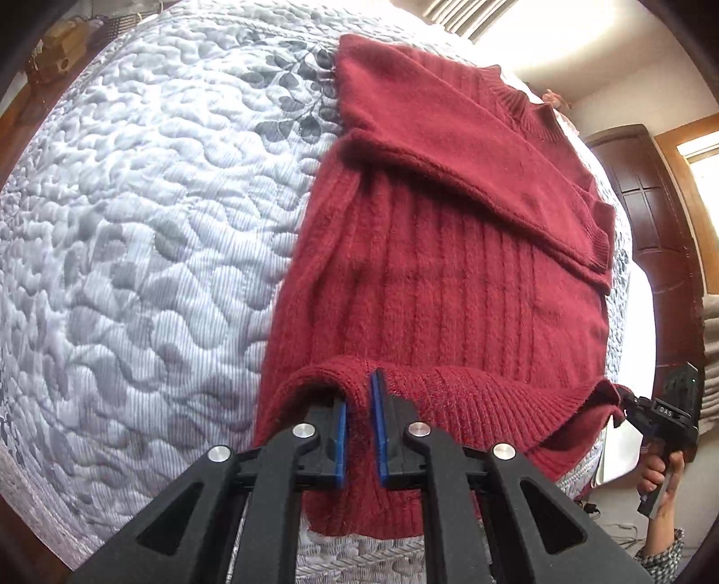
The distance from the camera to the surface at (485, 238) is 0.213 metres.
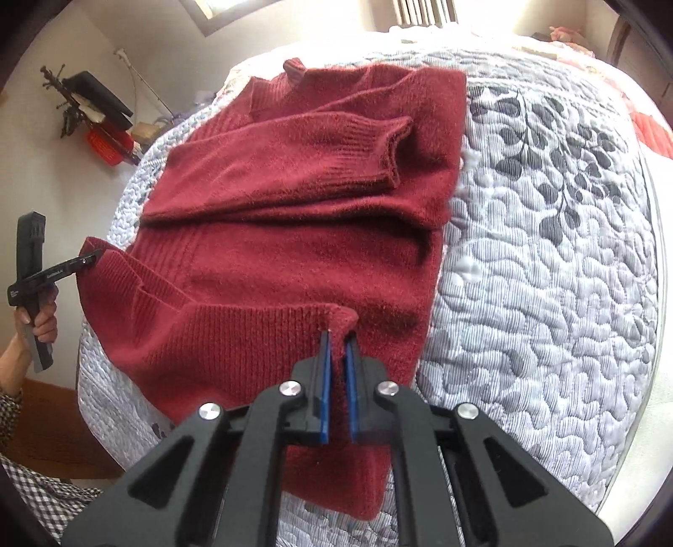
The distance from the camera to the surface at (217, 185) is 0.269 metres.
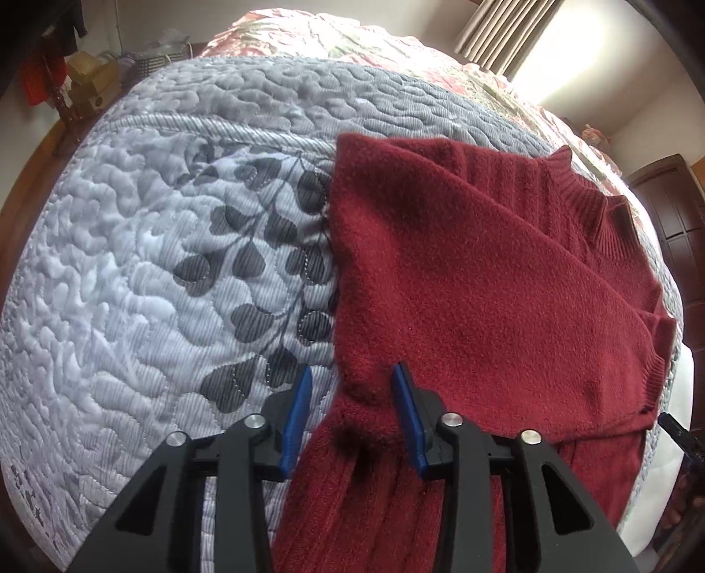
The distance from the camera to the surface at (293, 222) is 0.148 metres.
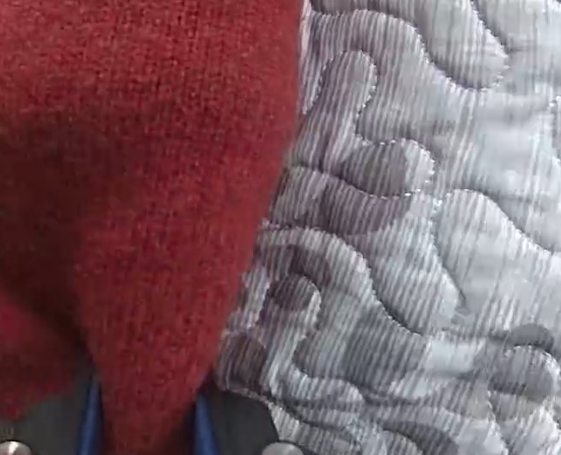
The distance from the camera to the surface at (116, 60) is 0.095 metres.
